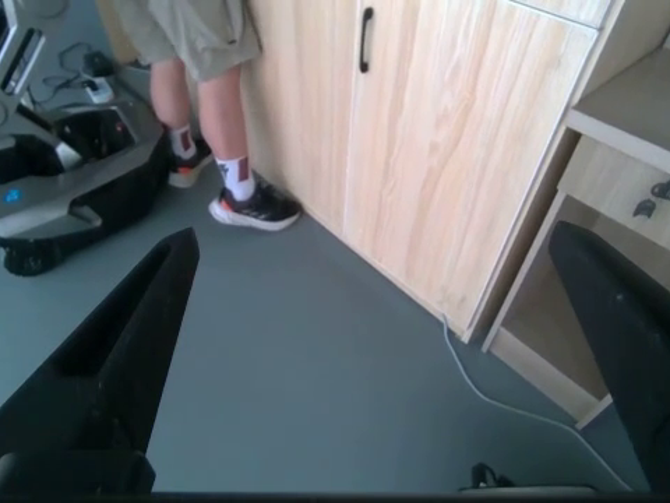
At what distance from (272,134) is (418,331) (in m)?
0.649

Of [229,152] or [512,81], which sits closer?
[512,81]

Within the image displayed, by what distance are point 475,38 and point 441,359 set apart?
0.703 m

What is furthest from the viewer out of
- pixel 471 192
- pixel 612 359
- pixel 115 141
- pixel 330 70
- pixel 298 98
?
pixel 115 141

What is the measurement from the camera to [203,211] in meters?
1.397

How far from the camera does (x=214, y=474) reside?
923 millimetres

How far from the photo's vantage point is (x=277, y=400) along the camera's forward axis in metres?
1.029

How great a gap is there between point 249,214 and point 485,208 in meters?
0.672

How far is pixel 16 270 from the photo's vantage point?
1184 mm

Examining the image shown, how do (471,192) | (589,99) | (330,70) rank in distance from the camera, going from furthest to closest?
(330,70) → (471,192) → (589,99)

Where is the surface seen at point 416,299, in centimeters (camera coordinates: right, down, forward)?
(20.1, 12.2, 116.7)

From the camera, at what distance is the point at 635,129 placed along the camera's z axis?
25.62 inches

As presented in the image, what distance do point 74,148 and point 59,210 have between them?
0.210 metres

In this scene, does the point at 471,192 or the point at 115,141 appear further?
the point at 115,141

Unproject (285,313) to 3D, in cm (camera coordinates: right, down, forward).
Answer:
(-12.9, 15.8, 117.3)

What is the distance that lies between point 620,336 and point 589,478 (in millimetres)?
1064

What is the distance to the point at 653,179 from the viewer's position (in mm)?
655

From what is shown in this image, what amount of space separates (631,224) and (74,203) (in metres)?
1.211

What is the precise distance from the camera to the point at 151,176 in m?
1.324

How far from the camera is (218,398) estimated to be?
1025mm

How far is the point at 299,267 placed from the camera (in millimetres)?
1268

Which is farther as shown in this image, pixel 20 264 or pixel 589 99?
pixel 20 264

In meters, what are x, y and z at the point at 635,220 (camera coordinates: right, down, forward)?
(0.450, -0.047, 0.704)
